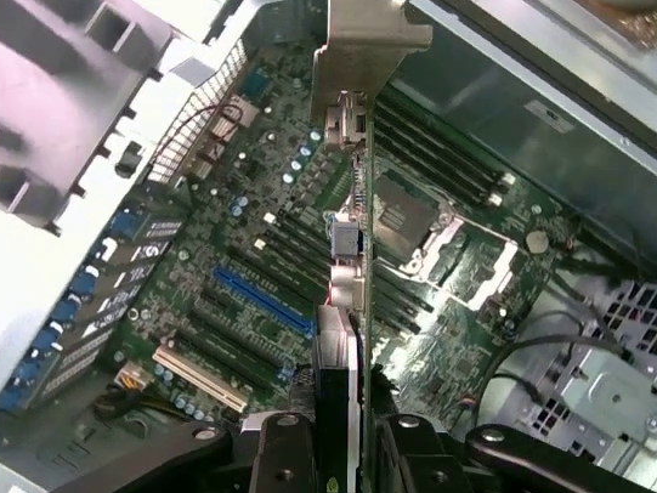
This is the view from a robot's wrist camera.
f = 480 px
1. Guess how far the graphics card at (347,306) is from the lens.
14.7 centimeters
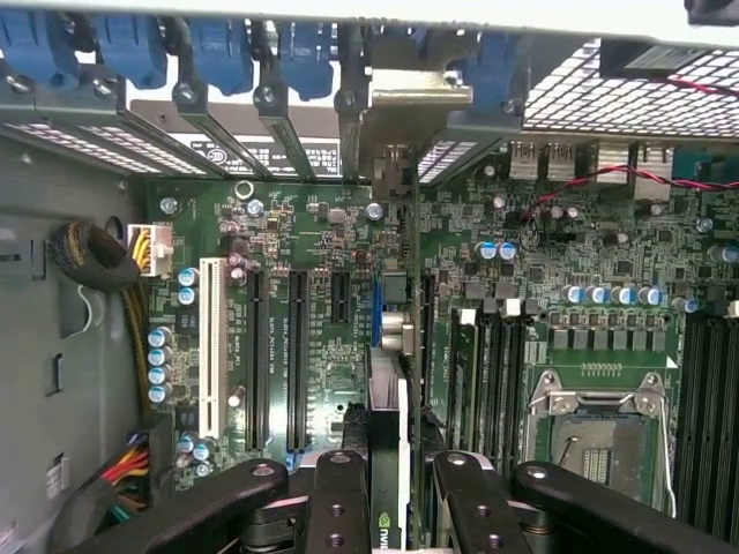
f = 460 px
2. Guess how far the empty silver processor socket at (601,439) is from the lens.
23.7 centimeters
